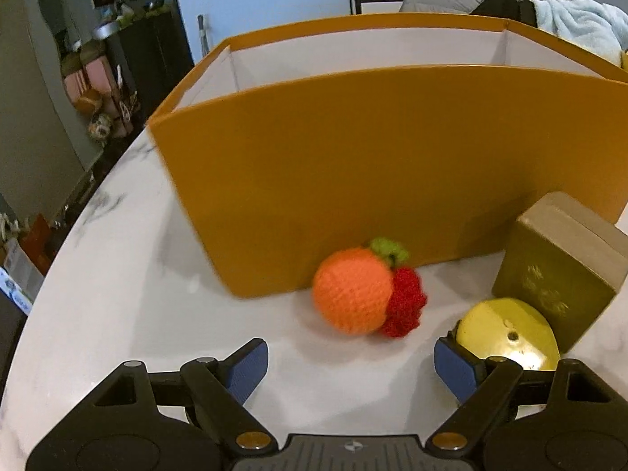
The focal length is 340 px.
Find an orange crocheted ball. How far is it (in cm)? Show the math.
Position in the image: (351, 284)
Edge pixels: (352, 248), (352, 334)
Size in pixels = 334 - 248 = 86 px
Real size ≈ 4.0 cm
Distance from the camera = focal length * real size / size in pixels = 340 * 4.0 / 86 = 15.8 cm
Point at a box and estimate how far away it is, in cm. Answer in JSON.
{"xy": [567, 261], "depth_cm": 11.4}
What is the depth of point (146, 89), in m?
2.205
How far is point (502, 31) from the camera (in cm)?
26.8
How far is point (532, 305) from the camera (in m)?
0.141
